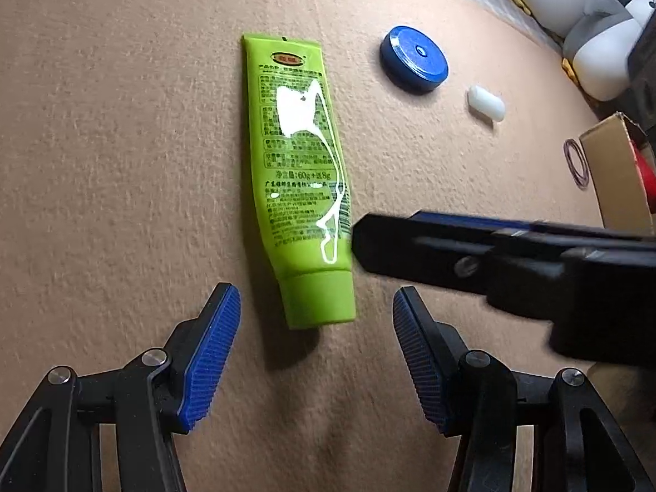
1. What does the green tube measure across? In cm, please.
4.2 centimetres
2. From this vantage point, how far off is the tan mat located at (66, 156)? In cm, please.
12.0 centimetres
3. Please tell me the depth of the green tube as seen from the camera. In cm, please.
14.5 centimetres
